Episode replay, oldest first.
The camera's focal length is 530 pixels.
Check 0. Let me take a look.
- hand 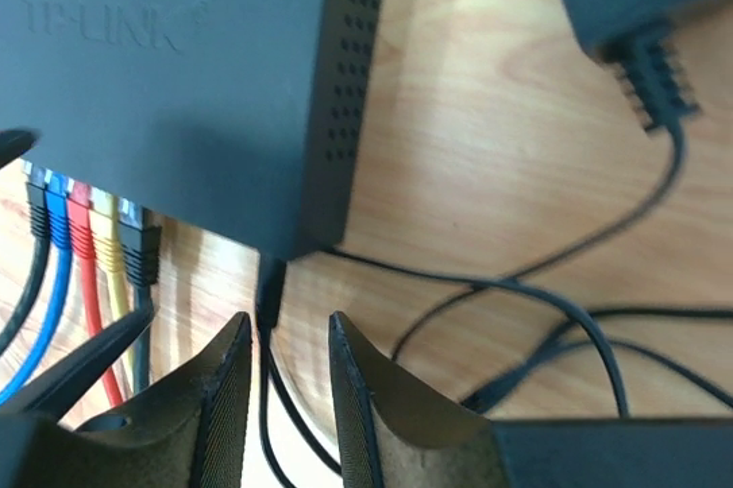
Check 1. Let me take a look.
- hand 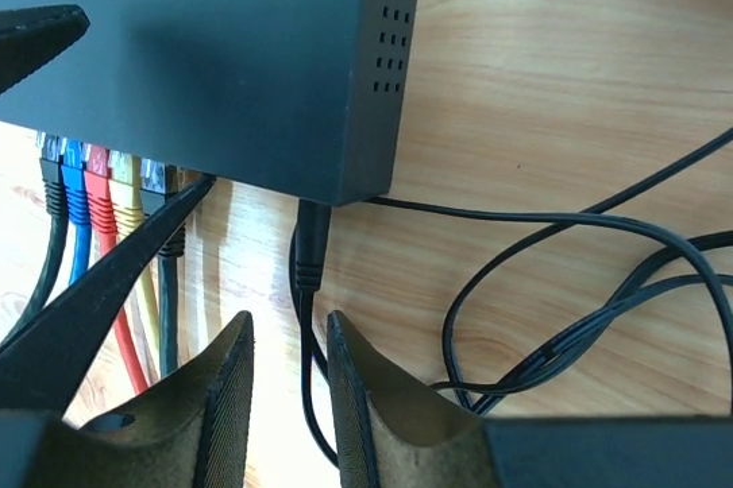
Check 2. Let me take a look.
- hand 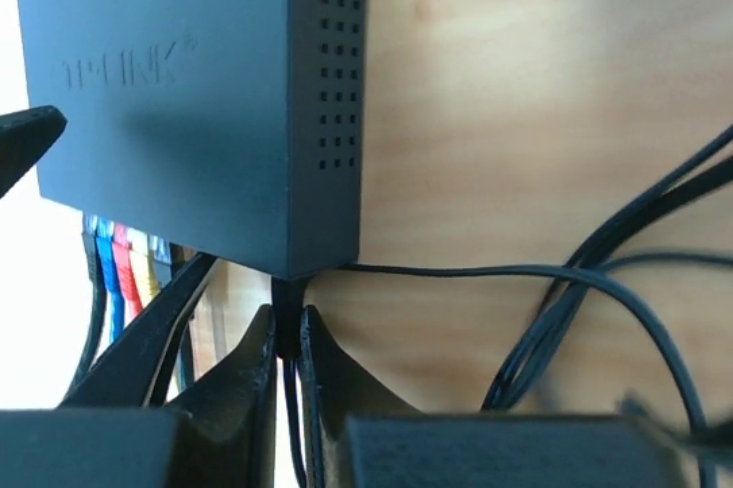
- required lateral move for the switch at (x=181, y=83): left
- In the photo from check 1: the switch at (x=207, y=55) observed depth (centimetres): 12
